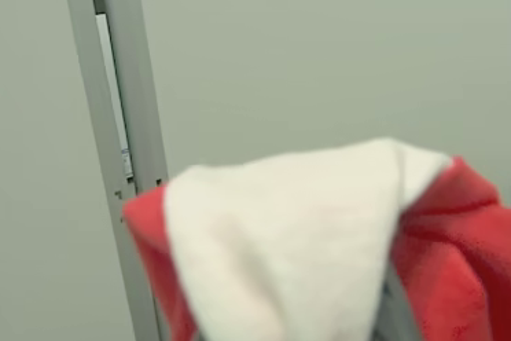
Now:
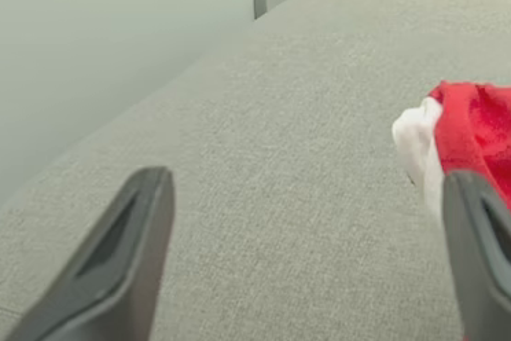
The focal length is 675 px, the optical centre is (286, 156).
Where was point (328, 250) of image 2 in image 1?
out of view
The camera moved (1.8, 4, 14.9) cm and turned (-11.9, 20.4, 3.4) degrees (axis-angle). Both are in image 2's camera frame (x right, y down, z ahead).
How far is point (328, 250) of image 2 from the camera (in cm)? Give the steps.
Same point in image 1: out of view, so can't triangulate
Estimated depth ≈ 39.6 cm
